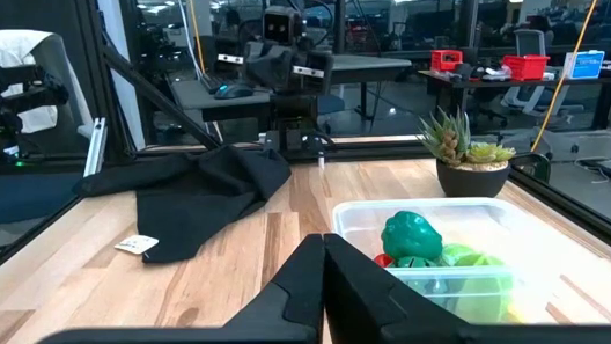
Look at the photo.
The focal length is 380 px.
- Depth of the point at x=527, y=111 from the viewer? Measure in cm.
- Around 337.6 cm.
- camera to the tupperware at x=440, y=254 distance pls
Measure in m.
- 0.345 m from the camera.
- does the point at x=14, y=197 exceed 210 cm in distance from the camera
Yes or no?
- no
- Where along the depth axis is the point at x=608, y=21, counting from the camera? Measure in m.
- Estimated at 3.452 m.
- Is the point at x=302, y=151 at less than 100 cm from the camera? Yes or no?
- yes
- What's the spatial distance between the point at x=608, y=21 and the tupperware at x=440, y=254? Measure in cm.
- Best guess: 421.8 cm.
